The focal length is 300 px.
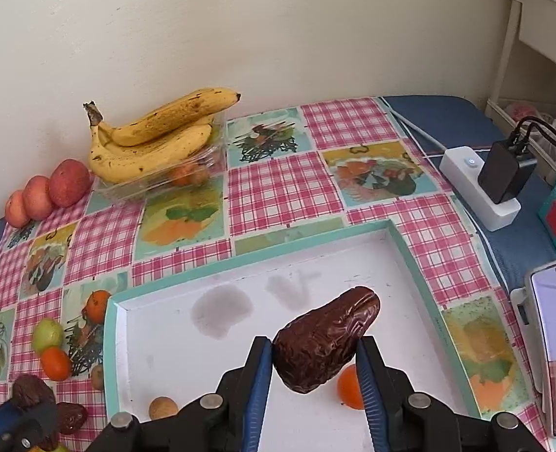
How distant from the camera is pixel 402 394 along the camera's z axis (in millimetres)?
72

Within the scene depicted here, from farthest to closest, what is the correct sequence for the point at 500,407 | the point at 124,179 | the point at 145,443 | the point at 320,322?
1. the point at 124,179
2. the point at 500,407
3. the point at 320,322
4. the point at 145,443

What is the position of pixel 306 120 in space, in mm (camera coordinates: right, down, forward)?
(40, -166, 450)

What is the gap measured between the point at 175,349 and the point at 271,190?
0.205m

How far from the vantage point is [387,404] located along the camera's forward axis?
0.226 ft

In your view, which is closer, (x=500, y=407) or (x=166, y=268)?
(x=500, y=407)

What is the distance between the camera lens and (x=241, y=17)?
36.7 cm

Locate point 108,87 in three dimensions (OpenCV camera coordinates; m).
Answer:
(-0.279, -0.234, 0.399)

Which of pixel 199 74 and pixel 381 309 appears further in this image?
pixel 199 74

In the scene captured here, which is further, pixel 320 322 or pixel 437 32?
pixel 437 32

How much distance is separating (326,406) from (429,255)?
17.8 centimetres

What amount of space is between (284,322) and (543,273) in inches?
9.50

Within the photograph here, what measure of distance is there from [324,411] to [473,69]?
2.034 feet

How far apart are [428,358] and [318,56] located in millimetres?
445

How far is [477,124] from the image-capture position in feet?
1.366

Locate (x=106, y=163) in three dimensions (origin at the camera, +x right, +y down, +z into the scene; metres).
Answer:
(-0.222, -0.087, 0.338)

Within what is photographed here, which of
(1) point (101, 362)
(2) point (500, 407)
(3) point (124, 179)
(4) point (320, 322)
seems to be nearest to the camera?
(4) point (320, 322)

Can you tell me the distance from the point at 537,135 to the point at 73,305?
0.768 metres

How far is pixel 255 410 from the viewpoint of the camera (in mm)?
77

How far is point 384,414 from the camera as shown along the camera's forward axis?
66 mm

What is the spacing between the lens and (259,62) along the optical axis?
424 millimetres

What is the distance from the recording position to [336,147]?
401 mm

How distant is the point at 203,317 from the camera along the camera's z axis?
0.887 ft
